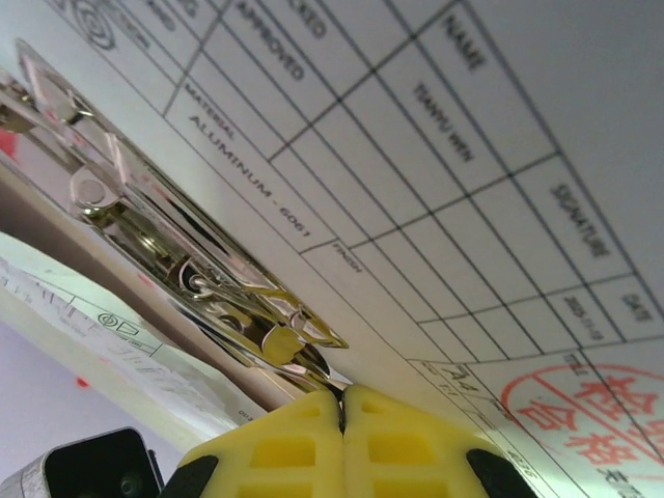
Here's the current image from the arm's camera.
Question: Is the distance from the camera to the spot at pixel 320,273 greater than the distance to the metal clip at 197,270? (yes/no)
Answer: no

Question: Does the spot at pixel 46,266 lie farther from the camera than the spot at pixel 88,215? (yes/no)
Answer: yes

Question: Depth order question: does the spot at pixel 25,94 come after the spot at pixel 161,324 going away from the camera? (yes/no)
Answer: no

Question: How far is the spot at pixel 218,286 from where the picture was taken?
Answer: 8.7cm from the camera.

Question: camera to the spot at pixel 99,258 distance pls
Answer: The spot at pixel 99,258 sits about 12.1cm away.

